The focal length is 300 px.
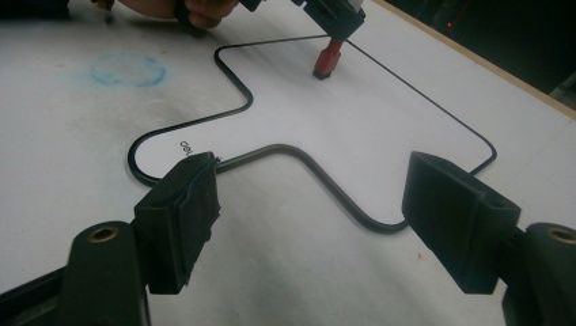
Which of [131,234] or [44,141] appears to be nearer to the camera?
[131,234]

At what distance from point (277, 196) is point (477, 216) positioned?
107mm

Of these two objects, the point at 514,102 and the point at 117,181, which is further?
the point at 514,102

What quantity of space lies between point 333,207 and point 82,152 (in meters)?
0.14

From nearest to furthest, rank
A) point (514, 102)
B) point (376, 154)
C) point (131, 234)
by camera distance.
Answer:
point (131, 234) → point (376, 154) → point (514, 102)

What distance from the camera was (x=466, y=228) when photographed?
0.244ft

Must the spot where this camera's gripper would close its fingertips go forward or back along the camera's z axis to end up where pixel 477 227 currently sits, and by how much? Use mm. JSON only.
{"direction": "back", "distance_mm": 41}

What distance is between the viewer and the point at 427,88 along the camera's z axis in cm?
29.7

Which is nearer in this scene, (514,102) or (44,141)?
(44,141)

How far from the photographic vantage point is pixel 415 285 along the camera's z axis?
5.75 inches

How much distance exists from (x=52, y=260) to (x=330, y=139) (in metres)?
0.16

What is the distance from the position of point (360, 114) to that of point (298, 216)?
0.11 meters

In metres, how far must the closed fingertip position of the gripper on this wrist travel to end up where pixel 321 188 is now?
0.07

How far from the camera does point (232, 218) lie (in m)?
0.15

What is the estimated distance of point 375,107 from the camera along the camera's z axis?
9.57 inches

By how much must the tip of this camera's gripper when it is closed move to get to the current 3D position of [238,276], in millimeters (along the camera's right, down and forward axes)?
(-30, 44, 18)

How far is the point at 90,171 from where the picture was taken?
5.89 inches

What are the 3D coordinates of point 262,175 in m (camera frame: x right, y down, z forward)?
(-0.014, 0.008, 0.172)

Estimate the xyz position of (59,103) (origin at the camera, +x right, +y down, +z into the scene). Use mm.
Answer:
(-137, -35, 176)

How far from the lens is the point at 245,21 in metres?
0.31

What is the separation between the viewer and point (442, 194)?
0.276ft

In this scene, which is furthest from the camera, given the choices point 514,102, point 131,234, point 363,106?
point 514,102

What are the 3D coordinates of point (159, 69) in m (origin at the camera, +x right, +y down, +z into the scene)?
(-0.096, -0.070, 0.221)

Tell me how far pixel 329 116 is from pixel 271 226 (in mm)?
105

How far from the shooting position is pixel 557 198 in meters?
0.22

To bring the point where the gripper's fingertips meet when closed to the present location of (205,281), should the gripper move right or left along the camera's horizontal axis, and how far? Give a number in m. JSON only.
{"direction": "left", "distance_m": 0.044}

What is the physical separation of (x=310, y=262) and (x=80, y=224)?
106 millimetres
